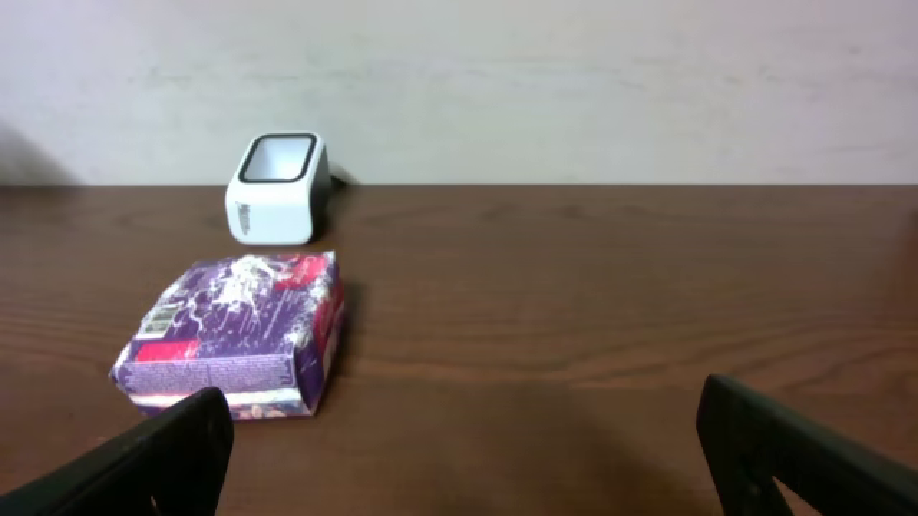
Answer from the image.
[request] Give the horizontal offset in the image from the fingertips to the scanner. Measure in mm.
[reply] Left 177 mm.
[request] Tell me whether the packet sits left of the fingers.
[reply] Yes.
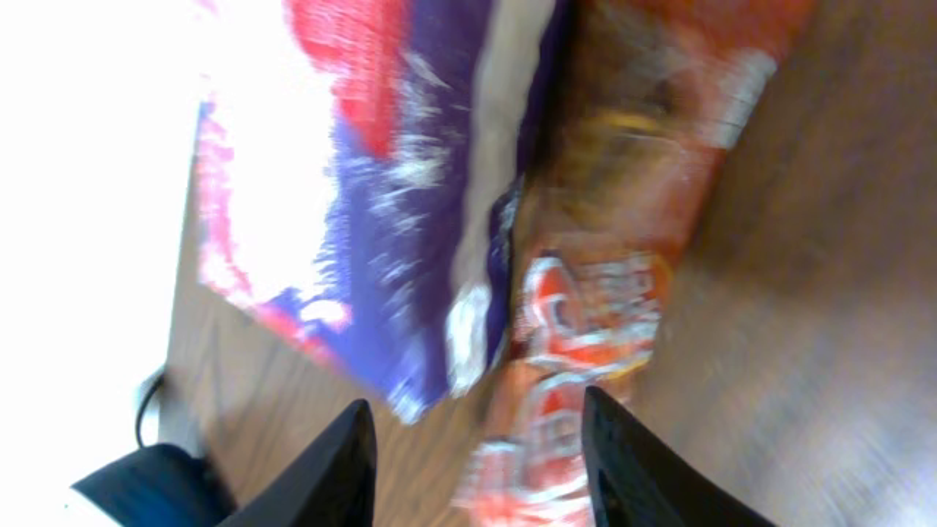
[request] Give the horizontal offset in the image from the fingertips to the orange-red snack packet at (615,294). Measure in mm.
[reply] Right 38 mm.
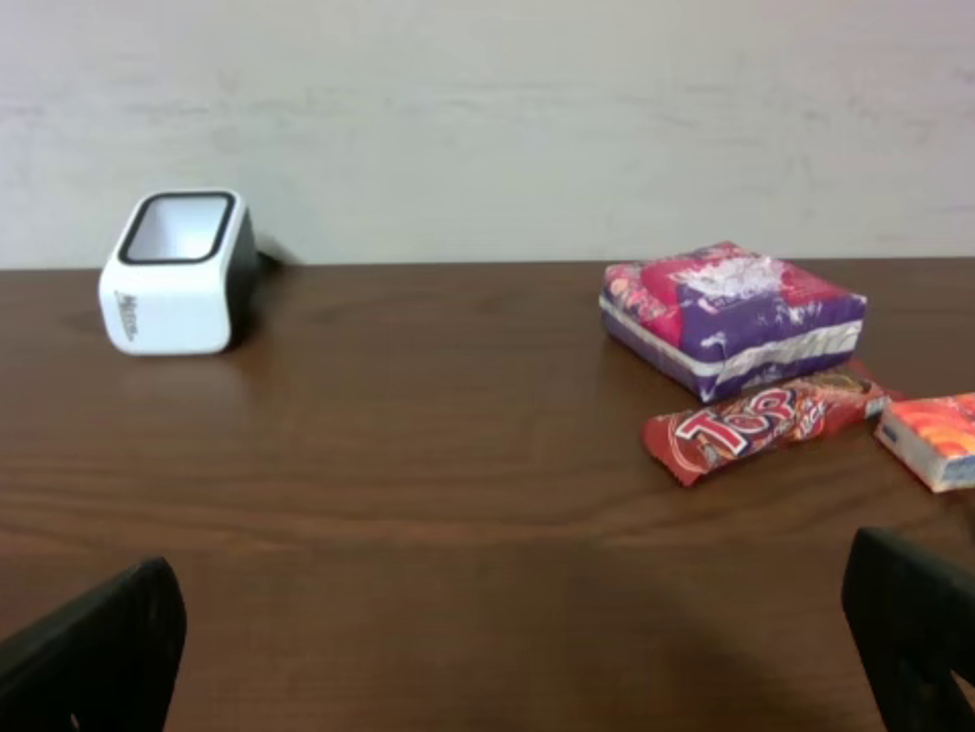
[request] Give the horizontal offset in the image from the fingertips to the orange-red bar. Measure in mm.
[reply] Right 147 mm.
